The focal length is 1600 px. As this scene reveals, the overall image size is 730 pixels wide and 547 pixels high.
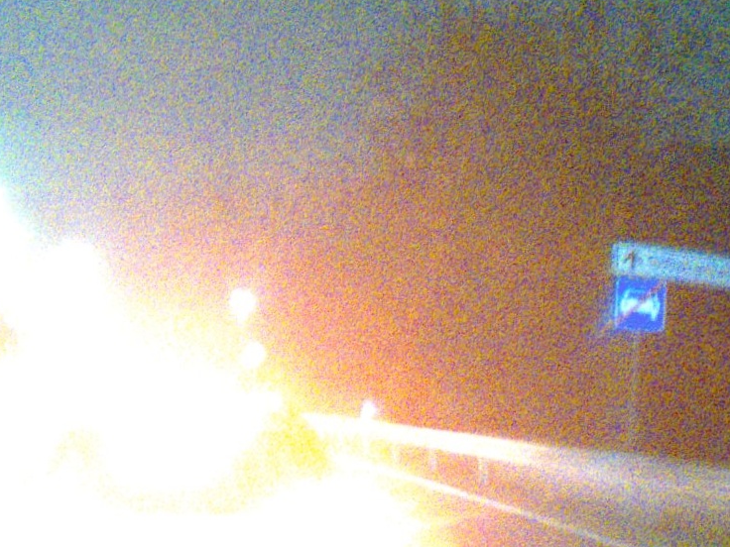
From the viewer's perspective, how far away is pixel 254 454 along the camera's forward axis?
250 inches

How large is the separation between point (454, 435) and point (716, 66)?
14.6 meters

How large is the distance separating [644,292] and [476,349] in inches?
917

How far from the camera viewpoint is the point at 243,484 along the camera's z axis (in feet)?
22.6

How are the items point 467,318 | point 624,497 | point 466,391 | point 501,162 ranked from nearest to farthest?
point 624,497, point 501,162, point 466,391, point 467,318

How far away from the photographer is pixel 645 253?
20218 millimetres

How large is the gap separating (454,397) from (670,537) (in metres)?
28.1

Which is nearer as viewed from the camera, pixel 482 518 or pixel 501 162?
pixel 482 518

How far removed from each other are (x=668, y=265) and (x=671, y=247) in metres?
0.21

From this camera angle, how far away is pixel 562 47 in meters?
32.7

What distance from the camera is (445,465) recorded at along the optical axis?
106 ft

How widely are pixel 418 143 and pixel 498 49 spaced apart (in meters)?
3.03

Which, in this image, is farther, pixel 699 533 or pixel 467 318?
pixel 467 318

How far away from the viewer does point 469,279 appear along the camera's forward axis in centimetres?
4353

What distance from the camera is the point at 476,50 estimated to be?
33.2 m

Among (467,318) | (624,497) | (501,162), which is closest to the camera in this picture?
(624,497)

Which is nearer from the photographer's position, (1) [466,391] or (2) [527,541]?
(2) [527,541]

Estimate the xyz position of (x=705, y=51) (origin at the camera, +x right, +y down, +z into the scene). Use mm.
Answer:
(6621, -4130, 33031)

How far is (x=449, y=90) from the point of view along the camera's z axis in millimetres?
34603

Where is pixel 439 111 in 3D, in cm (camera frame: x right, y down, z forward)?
(155, -325, 3462)

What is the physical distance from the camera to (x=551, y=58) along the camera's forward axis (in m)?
33.1

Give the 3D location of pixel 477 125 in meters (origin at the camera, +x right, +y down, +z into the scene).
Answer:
(2.23, -2.83, 33.13)

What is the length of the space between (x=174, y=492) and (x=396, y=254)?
3859cm
